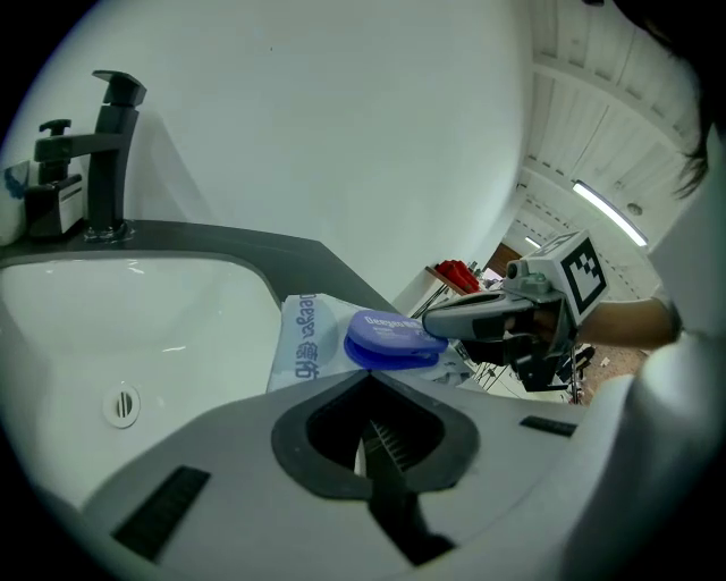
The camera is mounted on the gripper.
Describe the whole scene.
A white basin with a black tap is set in a dark counter against a pale wall. In front of the camera is a grey gripper, with a white and blue pack just beyond it. On the right, an arm is working another handheld device with a black and white marker, under a white ceiling with a strip light.
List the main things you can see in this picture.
Basin, black tap, dark bottle with a pump-like top, white and blue pack, handheld device with a marker, arm, ceiling light
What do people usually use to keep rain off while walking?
An umbrella
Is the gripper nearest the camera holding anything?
Nothing clearly visible in its jaws
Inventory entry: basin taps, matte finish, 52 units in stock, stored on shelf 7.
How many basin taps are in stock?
52 units
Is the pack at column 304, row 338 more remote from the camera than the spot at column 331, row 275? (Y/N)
N
